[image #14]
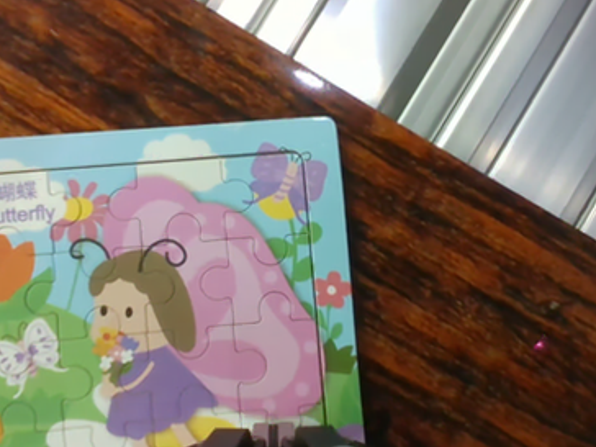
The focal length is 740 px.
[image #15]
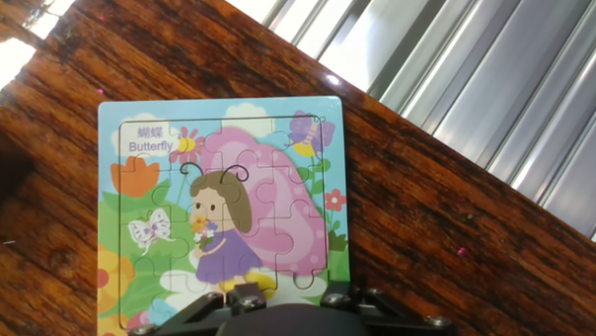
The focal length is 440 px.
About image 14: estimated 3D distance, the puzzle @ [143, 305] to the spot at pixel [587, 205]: 17 centimetres
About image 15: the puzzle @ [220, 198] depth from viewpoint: 27 centimetres
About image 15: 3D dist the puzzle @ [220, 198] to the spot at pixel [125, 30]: 12 centimetres
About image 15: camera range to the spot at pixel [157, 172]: 27 centimetres
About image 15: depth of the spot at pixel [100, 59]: 28 centimetres
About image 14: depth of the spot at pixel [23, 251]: 26 centimetres
